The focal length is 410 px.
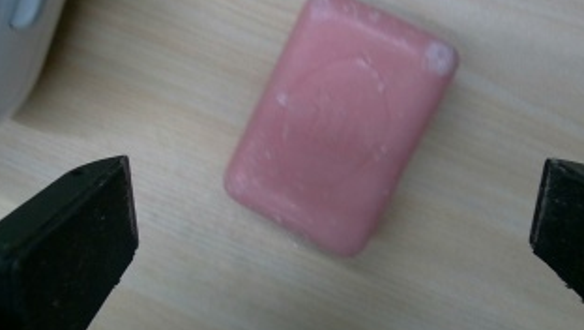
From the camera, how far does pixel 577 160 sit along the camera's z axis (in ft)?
0.47

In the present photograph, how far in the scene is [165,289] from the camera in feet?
0.57

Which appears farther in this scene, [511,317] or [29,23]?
[511,317]

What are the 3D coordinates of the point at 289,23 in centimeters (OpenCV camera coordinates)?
(-0.1, -5.5, 15.4)

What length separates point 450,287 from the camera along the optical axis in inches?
6.10

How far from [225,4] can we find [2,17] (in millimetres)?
74

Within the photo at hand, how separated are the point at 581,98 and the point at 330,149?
3.64 inches

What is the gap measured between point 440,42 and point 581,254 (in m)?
0.07

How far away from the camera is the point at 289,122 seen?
131 millimetres

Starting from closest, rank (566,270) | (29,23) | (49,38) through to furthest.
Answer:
(566,270) → (29,23) → (49,38)

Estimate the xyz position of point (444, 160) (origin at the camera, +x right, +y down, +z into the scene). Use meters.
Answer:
(0.057, -0.002, 0.150)

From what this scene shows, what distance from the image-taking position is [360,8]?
0.13 m

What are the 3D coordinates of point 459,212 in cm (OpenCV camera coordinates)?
(6.2, 1.8, 15.2)

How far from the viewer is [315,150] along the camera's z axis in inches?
5.13

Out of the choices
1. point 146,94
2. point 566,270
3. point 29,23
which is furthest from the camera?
point 146,94

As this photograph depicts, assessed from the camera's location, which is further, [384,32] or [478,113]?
[478,113]

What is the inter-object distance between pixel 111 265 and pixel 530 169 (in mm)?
139

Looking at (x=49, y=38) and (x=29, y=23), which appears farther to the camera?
(x=49, y=38)

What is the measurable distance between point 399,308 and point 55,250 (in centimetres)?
13.0

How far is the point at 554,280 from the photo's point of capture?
0.15m

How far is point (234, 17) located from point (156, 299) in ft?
0.40

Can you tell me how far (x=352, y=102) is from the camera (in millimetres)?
127

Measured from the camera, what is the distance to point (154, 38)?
0.16 meters
